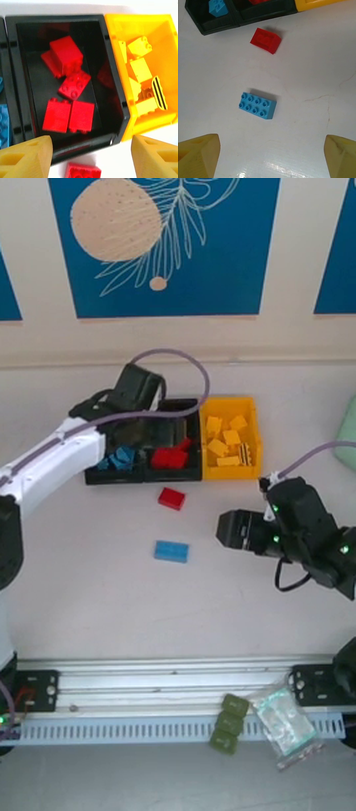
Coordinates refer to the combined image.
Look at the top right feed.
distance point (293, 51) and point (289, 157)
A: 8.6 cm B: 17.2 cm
B
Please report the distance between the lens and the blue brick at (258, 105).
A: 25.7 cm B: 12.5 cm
A
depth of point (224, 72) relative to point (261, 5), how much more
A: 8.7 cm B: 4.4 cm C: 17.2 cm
A
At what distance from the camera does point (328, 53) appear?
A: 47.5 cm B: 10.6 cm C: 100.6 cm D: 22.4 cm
D
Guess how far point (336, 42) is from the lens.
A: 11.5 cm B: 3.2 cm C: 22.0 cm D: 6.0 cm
C
